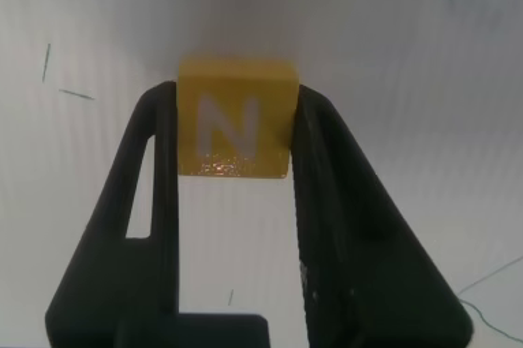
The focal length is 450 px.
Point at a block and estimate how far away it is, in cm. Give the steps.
Location: (235, 92)
Endpoints: (238, 59), (238, 176)
Apparent size = 176 − 59 = 117 px
Real size ≈ 3.2 cm
Depth = focal length × real size ÷ apparent size = 450 × 3.2 ÷ 117 = 12.3 cm
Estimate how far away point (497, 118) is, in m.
0.137
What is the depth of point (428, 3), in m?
0.122
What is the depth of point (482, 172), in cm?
14.6
